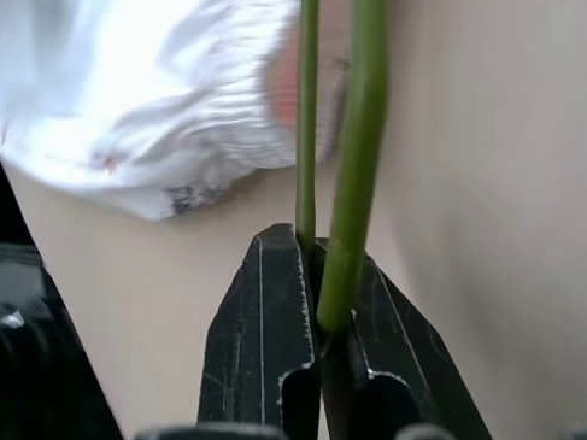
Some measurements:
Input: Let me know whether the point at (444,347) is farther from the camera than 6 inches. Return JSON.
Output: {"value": false}
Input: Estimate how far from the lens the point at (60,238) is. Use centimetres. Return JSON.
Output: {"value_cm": 25.3}
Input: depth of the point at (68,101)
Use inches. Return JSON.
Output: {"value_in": 9.6}
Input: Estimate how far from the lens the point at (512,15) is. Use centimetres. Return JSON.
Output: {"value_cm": 12.3}
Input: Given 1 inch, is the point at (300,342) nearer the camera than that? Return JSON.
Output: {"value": false}
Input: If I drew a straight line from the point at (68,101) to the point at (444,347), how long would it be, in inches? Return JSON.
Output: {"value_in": 9.5}
